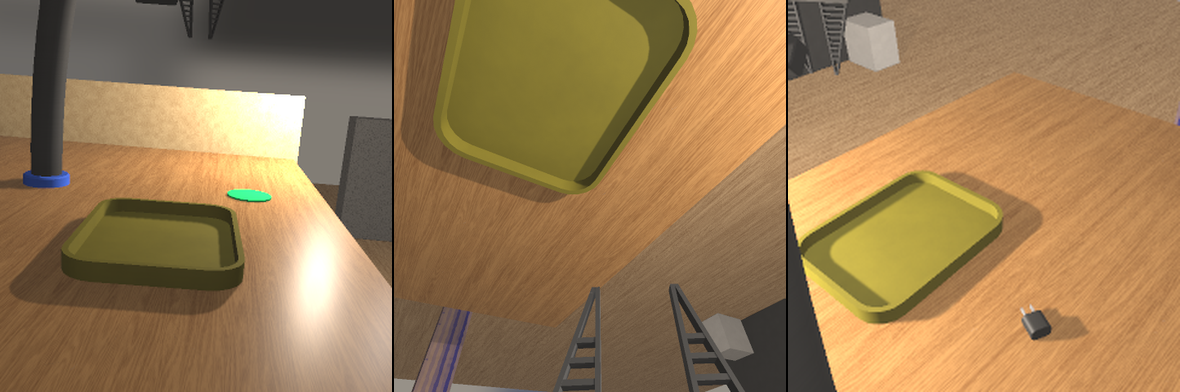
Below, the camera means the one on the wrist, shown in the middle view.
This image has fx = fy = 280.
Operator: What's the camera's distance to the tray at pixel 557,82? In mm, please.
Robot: 335 millimetres
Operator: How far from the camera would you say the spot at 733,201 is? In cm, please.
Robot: 165.3 centimetres
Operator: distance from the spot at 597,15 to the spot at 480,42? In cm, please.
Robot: 12.5 centimetres
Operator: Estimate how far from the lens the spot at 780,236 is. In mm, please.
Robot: 1888 millimetres
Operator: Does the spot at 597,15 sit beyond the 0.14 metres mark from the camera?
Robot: yes
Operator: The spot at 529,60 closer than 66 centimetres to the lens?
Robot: yes
